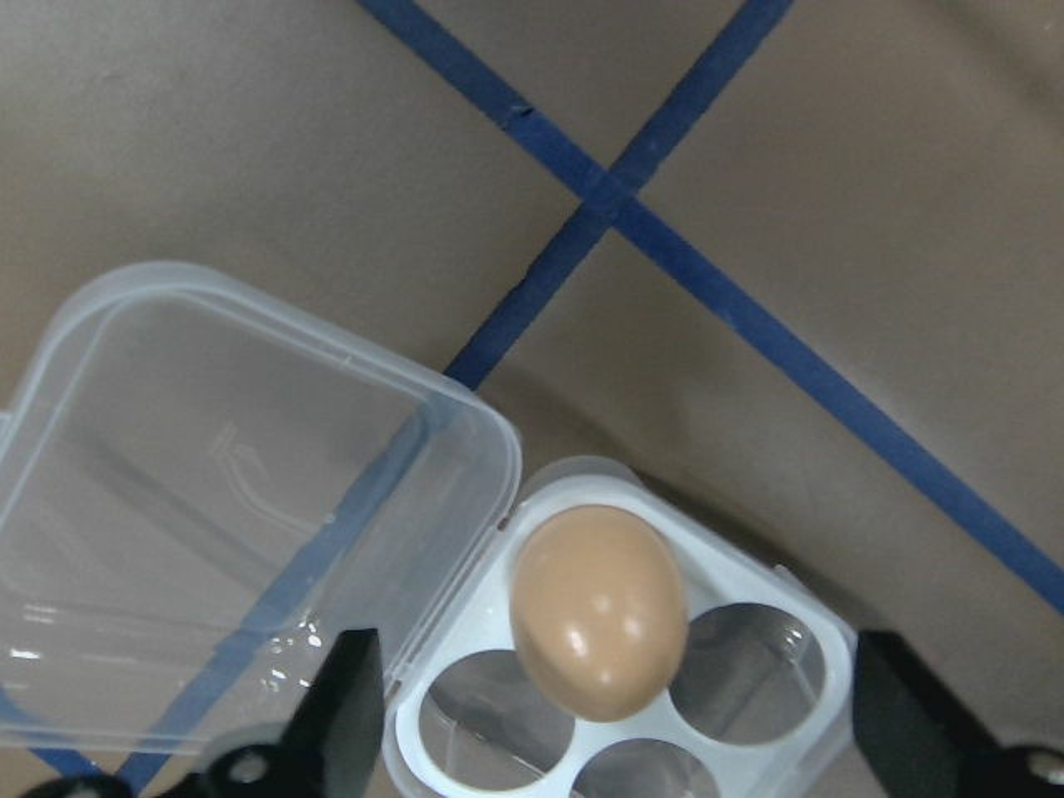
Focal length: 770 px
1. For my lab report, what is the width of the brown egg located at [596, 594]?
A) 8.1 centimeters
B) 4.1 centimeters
B) 4.1 centimeters
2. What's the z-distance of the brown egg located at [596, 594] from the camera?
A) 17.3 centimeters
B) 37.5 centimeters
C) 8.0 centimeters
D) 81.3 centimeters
A) 17.3 centimeters
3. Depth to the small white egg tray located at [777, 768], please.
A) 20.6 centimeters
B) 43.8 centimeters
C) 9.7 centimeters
A) 20.6 centimeters
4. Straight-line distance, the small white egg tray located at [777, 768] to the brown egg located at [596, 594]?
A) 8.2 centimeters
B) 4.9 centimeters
A) 8.2 centimeters
